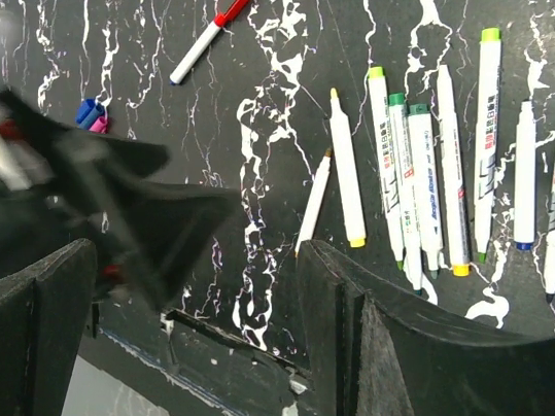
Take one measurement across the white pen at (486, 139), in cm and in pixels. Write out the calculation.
Physical size ≈ 13.4 cm
Opposite edges: (480, 260), (492, 28)
Apparent size = sqrt((492 - 480)^2 + (260 - 28)^2) = 232 px
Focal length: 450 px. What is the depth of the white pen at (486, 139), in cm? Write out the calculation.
Depth = focal length * physical size / apparent size = 450 * 13.4 / 232 = 26.0 cm
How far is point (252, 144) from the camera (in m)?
0.368
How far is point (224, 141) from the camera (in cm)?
38.6
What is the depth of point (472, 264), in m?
0.275
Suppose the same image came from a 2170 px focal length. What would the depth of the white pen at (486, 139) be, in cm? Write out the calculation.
Depth = focal length * physical size / apparent size = 2170 * 13.4 / 232 = 125.3 cm
